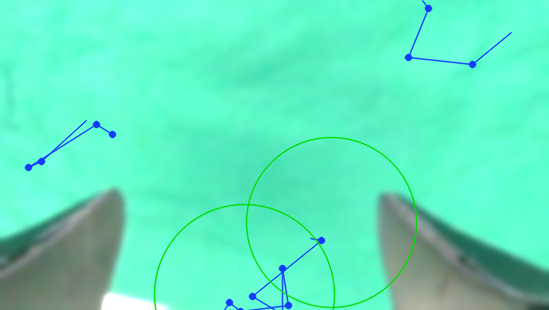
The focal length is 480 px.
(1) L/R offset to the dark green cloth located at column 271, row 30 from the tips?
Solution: Right 0.4 centimeters.
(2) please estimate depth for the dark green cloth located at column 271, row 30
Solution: Approx. 31.2 centimeters.
